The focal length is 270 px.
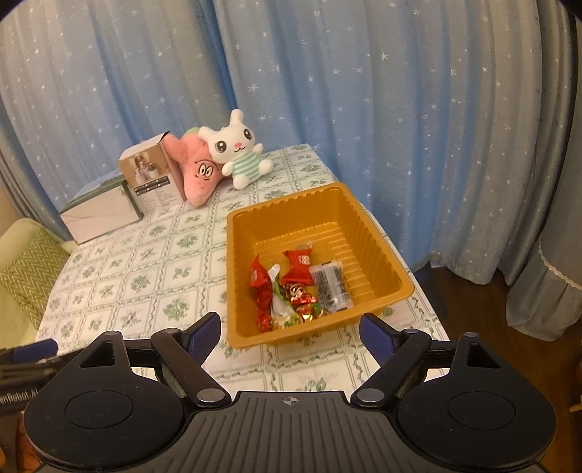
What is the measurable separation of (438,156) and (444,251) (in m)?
0.508

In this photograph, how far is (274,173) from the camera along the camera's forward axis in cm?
68.6

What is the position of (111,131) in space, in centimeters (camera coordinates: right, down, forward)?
(-68.7, -46.4, 80.8)

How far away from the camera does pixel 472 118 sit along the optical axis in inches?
27.73

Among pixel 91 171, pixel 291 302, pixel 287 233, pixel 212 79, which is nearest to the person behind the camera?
pixel 291 302

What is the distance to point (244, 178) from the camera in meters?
0.631

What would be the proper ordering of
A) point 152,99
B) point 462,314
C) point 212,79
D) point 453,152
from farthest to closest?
point 462,314
point 453,152
point 152,99
point 212,79

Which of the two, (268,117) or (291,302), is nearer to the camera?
(291,302)

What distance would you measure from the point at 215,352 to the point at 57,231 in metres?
1.528

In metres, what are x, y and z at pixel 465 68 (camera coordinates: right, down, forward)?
(0.556, -0.583, 0.580)

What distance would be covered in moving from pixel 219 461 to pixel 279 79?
824 millimetres

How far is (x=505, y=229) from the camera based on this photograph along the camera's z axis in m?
0.862

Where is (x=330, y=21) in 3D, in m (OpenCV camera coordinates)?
(0.117, -0.663, 0.567)

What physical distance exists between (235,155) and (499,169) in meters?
0.913

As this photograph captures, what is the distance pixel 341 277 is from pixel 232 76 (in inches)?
25.75

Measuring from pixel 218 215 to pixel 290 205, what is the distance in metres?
0.199

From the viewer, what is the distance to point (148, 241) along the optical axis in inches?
22.95

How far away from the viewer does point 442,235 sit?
1.094m

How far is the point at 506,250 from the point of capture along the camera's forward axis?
3.318 feet

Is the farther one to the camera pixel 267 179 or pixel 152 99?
pixel 152 99

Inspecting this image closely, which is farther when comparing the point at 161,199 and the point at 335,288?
the point at 161,199

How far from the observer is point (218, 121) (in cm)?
74.3

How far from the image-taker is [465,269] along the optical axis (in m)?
1.116
